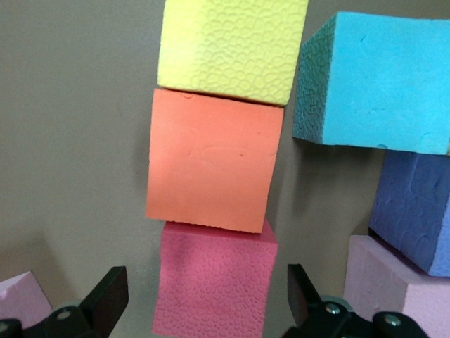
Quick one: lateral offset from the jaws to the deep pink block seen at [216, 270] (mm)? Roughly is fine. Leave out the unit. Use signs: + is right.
6

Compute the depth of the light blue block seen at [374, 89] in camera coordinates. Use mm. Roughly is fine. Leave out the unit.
122

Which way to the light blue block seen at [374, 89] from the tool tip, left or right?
right

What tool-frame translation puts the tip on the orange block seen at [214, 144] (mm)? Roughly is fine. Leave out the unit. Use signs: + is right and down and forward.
[5, -76, -37]

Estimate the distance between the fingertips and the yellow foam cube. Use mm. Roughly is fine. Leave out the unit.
122

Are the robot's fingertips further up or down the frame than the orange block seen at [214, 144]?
down

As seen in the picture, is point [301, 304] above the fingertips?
no

